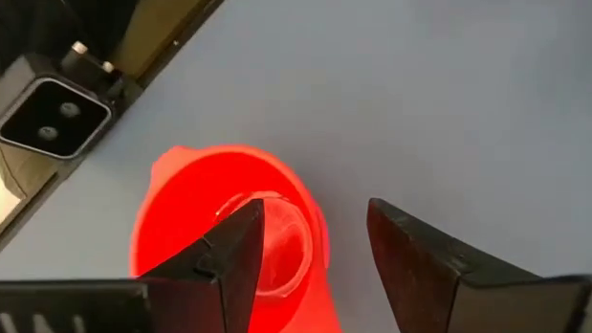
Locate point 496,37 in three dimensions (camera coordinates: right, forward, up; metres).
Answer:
(0.098, 0.150, 0.063)

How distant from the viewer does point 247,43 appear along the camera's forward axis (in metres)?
0.19

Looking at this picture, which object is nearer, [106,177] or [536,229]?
[536,229]

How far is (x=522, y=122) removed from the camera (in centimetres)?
13.9

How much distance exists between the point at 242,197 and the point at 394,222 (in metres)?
0.09

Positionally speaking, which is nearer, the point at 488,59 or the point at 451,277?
the point at 451,277

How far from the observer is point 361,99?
0.16 metres

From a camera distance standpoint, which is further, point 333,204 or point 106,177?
point 106,177

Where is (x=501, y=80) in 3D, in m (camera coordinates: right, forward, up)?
(0.097, 0.145, 0.040)

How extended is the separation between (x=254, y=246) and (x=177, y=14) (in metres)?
0.18

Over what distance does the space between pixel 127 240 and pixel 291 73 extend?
13.9 centimetres

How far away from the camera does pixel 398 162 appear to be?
152 mm

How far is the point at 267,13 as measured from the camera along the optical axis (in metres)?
0.19

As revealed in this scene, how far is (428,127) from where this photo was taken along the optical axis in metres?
0.15

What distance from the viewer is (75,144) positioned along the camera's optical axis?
0.19 m

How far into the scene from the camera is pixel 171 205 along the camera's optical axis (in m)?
0.13

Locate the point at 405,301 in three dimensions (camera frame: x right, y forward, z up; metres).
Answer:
(0.028, 0.080, -0.035)

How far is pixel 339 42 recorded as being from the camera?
0.573ft

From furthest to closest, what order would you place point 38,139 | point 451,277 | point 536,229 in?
1. point 38,139
2. point 536,229
3. point 451,277

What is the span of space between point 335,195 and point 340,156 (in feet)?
0.07

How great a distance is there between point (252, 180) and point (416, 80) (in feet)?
0.32

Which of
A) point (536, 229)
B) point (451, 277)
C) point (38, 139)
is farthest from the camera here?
point (38, 139)

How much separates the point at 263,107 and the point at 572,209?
0.15 metres
